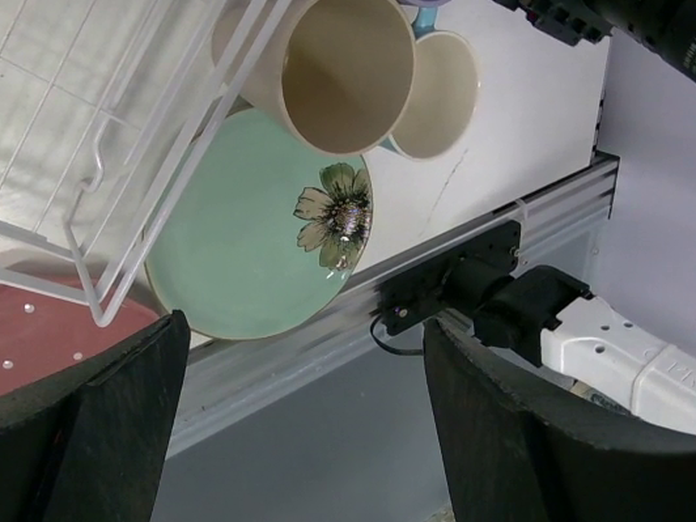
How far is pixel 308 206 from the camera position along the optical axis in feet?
1.419

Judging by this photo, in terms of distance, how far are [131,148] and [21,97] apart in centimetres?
6.9

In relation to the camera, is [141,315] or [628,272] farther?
[628,272]

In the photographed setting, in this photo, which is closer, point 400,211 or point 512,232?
point 400,211

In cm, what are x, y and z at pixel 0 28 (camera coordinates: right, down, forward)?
(-19.4, -13.0, 27.5)

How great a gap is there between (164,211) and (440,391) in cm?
15.4

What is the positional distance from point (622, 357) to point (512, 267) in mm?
230

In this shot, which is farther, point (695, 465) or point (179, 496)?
point (179, 496)

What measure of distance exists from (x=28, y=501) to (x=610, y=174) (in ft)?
2.456

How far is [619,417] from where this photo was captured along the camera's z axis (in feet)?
0.263

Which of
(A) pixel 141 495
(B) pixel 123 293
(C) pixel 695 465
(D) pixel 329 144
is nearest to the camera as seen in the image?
(C) pixel 695 465

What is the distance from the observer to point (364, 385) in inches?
22.94

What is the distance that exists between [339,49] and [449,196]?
255 millimetres

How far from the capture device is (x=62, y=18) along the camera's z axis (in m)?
0.289

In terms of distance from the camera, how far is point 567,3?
289 mm

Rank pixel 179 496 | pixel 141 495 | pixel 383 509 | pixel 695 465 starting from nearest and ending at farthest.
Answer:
pixel 695 465 < pixel 141 495 < pixel 179 496 < pixel 383 509

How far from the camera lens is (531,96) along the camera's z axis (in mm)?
545

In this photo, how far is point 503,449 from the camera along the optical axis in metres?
0.086

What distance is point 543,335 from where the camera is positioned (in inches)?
17.79

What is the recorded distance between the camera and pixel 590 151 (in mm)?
650

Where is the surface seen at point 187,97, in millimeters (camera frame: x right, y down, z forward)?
(-110, -112, 346)

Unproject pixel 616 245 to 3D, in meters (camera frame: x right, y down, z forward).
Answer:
(0.381, -0.022, 0.740)

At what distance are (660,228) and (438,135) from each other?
46.2cm
